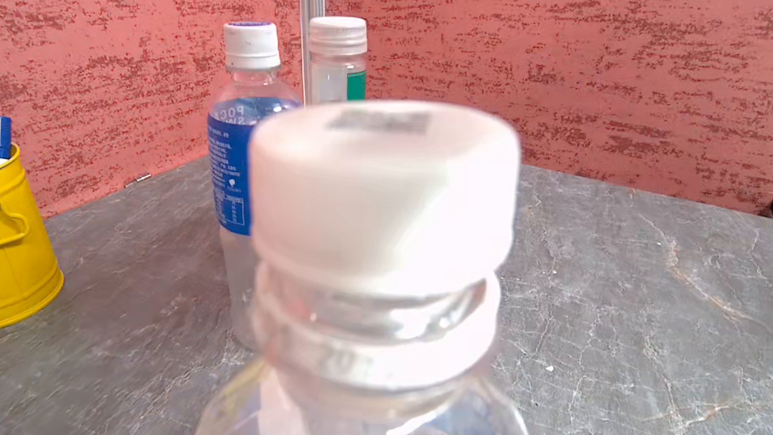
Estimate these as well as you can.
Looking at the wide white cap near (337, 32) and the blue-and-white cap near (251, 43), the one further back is the wide white cap.
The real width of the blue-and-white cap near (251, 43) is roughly 3.0 centimeters.
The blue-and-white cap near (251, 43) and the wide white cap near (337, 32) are 7.4 centimeters apart.
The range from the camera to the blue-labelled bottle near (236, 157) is 26.2 centimeters.
